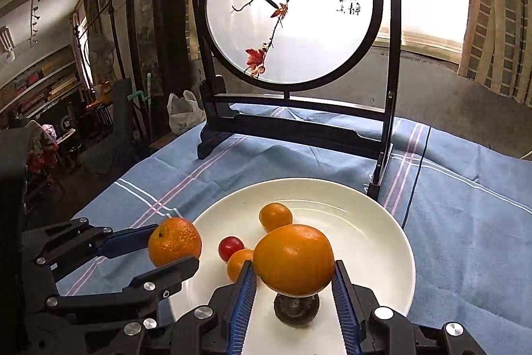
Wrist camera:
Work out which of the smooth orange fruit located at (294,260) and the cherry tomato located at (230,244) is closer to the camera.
the smooth orange fruit

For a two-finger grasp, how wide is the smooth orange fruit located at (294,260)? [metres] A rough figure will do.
0.04 m

